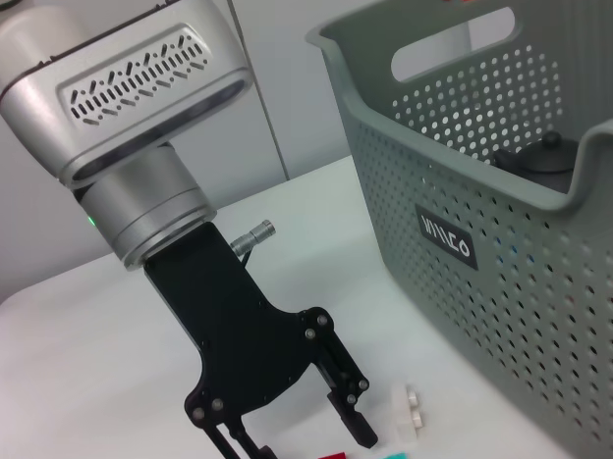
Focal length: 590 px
lens-to-surface at (263, 200) distance: 26.4 inches
camera distance the surface at (146, 229) minus the storage bin at pixel (483, 182): 1.7 inches
the surface at (469, 43) depth from viewpoint: 28.9 inches
range delta the surface at (473, 130) minus the surface at (339, 96): 4.4 inches
camera depth of the surface at (258, 325): 12.0 inches
